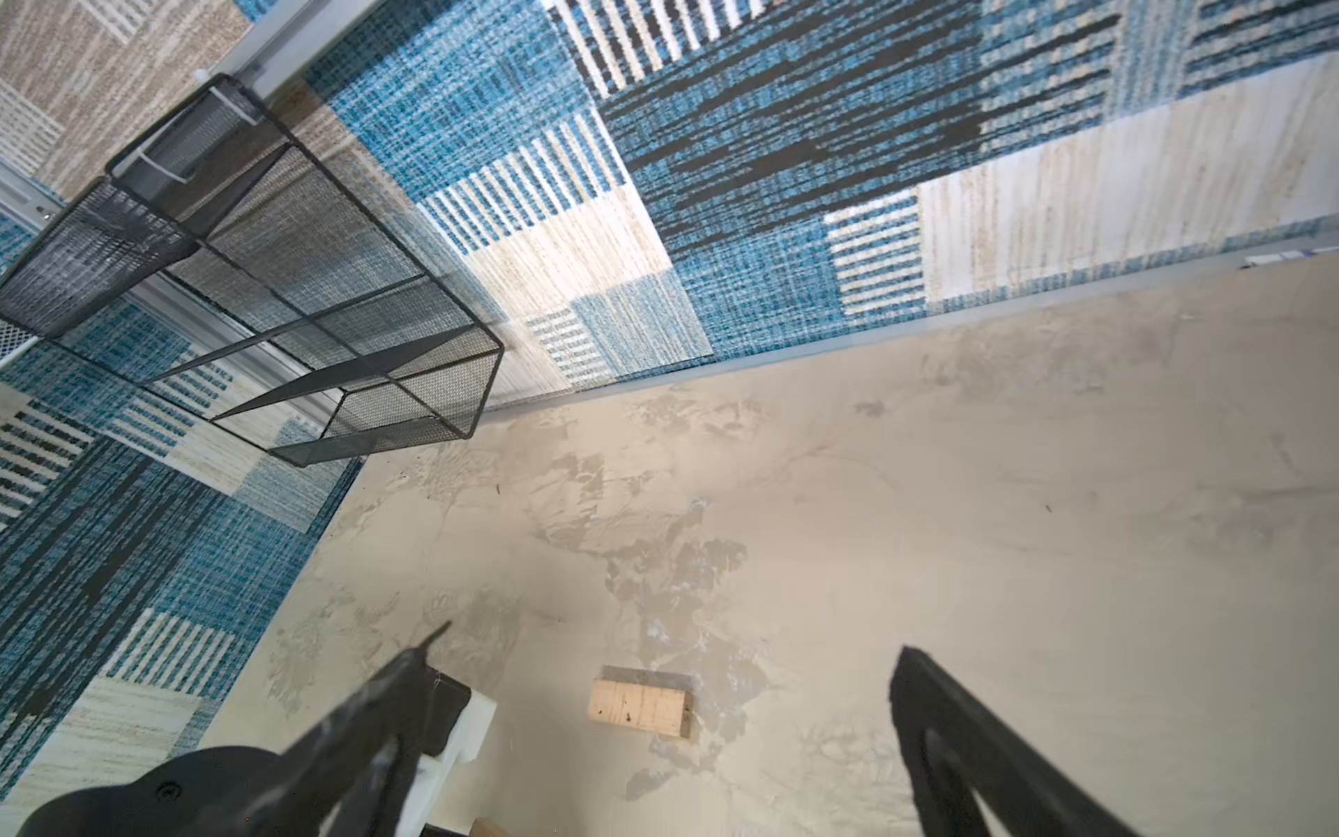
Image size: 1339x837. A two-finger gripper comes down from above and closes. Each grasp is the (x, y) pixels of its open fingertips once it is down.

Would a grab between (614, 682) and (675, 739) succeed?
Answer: No

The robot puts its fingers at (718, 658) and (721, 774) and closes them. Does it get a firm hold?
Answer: No

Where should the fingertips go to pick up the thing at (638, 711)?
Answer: [[635, 750], [649, 671]]

